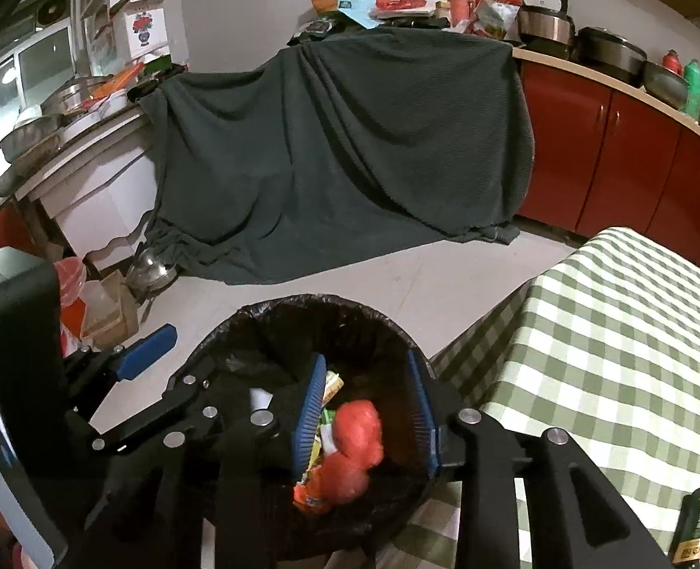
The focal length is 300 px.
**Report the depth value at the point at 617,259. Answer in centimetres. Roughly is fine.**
21

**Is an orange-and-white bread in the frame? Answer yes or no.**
No

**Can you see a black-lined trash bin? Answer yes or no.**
Yes

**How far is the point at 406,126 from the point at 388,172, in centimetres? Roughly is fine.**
22

